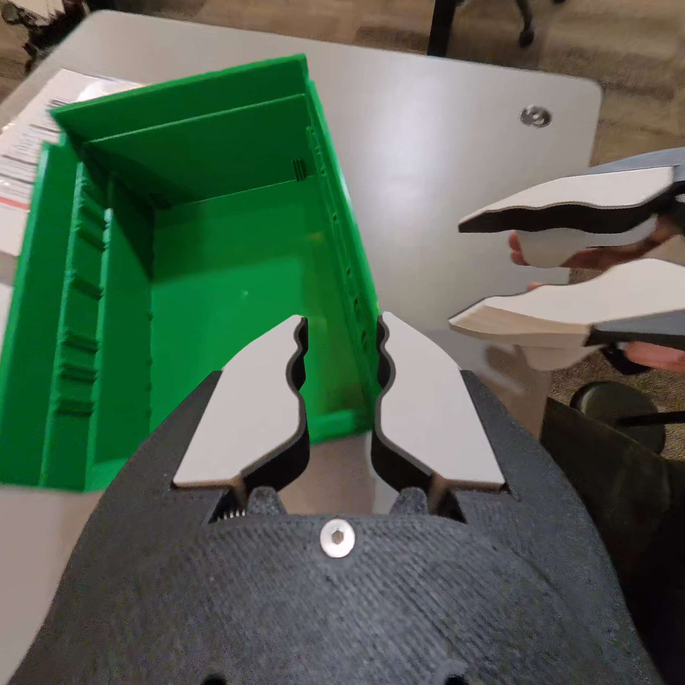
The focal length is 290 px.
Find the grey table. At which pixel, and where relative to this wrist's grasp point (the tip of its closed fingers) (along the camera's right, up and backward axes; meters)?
(437, 148), offset (0.108, 0.208, -0.178)

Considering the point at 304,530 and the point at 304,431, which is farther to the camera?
the point at 304,431

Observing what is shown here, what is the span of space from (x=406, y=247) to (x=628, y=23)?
228.3cm

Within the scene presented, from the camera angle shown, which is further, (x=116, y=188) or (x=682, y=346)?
(x=116, y=188)

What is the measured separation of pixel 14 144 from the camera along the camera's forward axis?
37.5 cm

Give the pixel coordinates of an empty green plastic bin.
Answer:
(207,237)

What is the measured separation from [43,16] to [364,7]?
170.3cm

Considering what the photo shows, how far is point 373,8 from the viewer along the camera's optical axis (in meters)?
1.600

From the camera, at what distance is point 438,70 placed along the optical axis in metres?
0.362

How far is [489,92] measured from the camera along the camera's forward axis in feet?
1.127

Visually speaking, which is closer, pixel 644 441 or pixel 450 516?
pixel 450 516

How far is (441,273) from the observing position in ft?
0.897

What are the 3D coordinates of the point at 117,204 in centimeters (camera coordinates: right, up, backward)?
(-21.0, 12.9, -26.8)

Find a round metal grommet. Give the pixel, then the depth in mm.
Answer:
[535, 115], 326 mm

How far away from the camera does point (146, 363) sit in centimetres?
25.7

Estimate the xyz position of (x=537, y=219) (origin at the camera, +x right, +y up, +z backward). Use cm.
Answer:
(10.8, 6.8, -15.9)

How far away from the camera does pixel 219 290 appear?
282mm

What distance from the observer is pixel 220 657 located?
1.50 inches

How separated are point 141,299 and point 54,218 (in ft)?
0.269

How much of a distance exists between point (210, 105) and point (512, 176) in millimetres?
298
